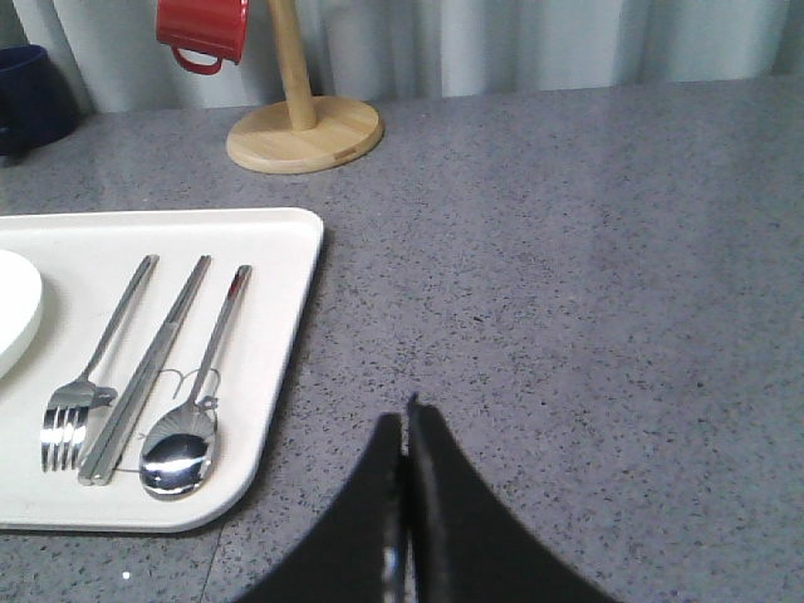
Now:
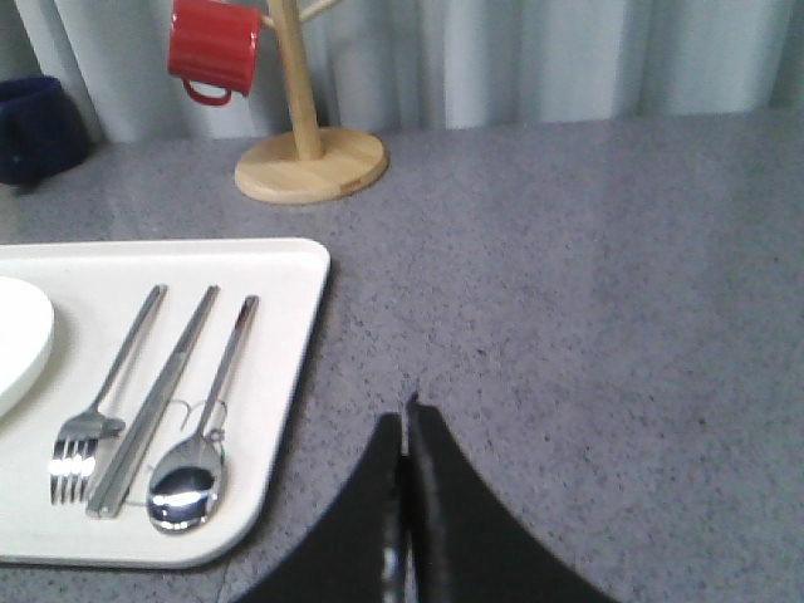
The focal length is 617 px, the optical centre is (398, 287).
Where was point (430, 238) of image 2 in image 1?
[426, 206]
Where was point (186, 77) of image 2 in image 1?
[175, 44]
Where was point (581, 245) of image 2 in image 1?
[579, 212]
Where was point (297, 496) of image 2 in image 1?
[291, 462]
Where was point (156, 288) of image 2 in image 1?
[147, 258]
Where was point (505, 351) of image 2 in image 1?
[502, 318]
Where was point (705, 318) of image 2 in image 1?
[704, 283]
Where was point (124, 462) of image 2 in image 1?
[117, 430]
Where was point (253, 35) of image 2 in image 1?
[243, 1]
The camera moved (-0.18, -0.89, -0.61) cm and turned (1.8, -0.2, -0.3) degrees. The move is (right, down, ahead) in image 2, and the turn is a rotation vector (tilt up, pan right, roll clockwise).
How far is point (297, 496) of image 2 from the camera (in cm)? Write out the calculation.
Match in image 1: (291, 462)
Lens distortion: small
Corrected for the turn = (291, 462) rotated by (-1.8, 0.2, 0.3) degrees = (291, 482)
Disparity in y = 482 − 496 = -14 px
Pixels from centre = 482 − 287 = 195 px
Depth = (focal length × move down − pixels from centre × move ahead) / disparity = (617 × (-0.89) − 195 × (-0.61)) / (-14) = (-549.13 − (-118.95)) / (-14) = -430.18 / (-14) = 30.7 cm
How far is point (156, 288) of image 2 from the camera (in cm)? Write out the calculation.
Match in image 1: (147, 258)
Lens distortion: small
Corrected for the turn = (147, 258) rotated by (-1.8, 0.2, 0.3) degrees = (150, 276)
Disparity in y = 276 − 288 = -12 px
Pixels from centre = 276 − 287 = -11 px
Depth = (focal length × move down − pixels from centre × move ahead) / disparity = (617 × (-0.89) − (-11) × (-0.61)) / (-12) = (-549.13 − 6.71) / (-12) = -555.84 / (-12) = 46.3 cm
